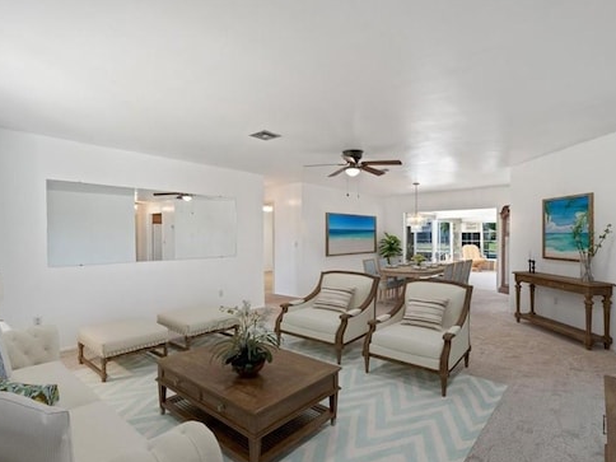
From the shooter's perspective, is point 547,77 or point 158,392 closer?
point 547,77

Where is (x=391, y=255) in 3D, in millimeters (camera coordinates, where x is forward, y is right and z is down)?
(9477, 2283, 661)

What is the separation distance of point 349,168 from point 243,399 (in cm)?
316

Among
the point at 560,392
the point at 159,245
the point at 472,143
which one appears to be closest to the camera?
the point at 560,392

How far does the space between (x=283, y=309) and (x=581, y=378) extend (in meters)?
3.11

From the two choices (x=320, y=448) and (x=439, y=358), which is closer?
(x=320, y=448)

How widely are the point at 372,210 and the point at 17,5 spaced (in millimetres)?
8445

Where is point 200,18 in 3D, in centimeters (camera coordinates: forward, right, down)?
(194, -56, -112)

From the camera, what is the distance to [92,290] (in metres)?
4.55

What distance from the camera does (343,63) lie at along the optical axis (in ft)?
7.73

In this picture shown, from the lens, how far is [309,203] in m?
7.69

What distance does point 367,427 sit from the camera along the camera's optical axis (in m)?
2.50

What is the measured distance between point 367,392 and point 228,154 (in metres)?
3.53

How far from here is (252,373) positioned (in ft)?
8.09

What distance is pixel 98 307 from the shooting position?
4.60 m

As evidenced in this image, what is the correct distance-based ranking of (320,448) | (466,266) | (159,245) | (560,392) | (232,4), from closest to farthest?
(232,4)
(320,448)
(560,392)
(159,245)
(466,266)

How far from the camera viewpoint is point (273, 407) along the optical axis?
6.88 ft

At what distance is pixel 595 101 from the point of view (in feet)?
9.69

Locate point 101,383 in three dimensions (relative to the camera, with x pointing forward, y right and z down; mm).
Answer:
(3325, -1878, 1398)

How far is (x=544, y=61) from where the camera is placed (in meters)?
2.29

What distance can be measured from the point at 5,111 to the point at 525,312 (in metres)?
6.91

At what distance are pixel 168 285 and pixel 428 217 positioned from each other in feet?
26.6
